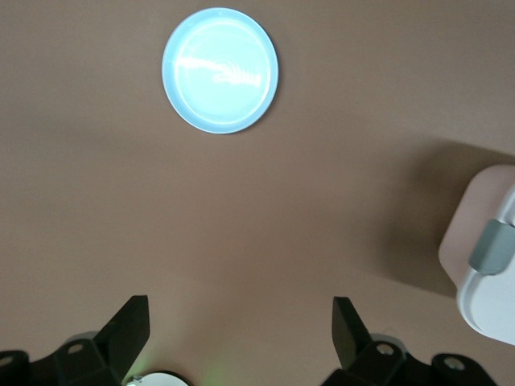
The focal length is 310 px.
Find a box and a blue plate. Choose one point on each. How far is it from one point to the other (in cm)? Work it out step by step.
Box: pixel (483, 257), depth: about 37.2 cm
Blue plate: pixel (219, 69), depth: about 49.9 cm
Offset across the image: about 43.5 cm
Depth offset = 49.9 - 37.2 = 12.7 cm
Straight-line distance = sqrt(offset across the image^2 + depth offset^2) = sqrt(43.5^2 + 12.7^2) = 45.3 cm
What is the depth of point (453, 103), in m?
0.473
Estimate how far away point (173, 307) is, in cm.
63.7
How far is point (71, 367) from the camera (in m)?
0.094
